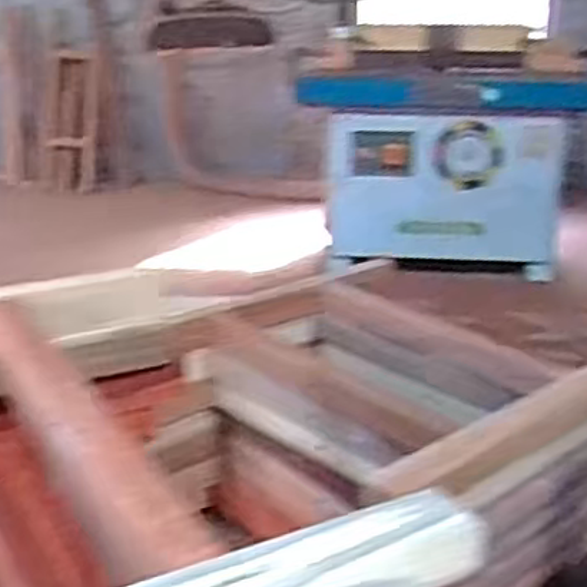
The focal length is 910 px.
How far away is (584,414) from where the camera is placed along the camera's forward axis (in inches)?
26.22

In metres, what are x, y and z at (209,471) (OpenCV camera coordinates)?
(-0.080, 0.170, 0.863)

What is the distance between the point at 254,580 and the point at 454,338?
518 mm

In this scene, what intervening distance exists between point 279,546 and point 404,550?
0.140ft

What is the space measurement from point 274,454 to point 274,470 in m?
0.017

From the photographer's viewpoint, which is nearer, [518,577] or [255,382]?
[518,577]

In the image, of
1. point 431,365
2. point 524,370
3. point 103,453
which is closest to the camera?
point 103,453

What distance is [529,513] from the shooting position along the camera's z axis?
0.664 m

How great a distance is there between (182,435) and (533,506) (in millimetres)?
334

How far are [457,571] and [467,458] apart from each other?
0.909ft

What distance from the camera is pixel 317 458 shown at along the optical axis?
73.7 centimetres

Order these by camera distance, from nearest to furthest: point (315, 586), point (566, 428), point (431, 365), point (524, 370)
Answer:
point (315, 586)
point (566, 428)
point (524, 370)
point (431, 365)

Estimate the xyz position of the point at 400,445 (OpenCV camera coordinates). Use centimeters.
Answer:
(7.9, 11.2, 66.3)

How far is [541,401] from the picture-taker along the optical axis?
624mm

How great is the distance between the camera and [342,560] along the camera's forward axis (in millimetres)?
295

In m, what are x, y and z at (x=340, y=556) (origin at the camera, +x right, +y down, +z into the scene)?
(0.015, 0.087, 0.296)

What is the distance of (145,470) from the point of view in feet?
1.126

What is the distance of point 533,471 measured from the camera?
2.130 ft

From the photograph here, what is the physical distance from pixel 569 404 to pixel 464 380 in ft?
0.478

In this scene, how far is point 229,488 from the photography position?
84.7cm

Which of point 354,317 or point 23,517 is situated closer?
point 23,517

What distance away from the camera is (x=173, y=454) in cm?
84.1
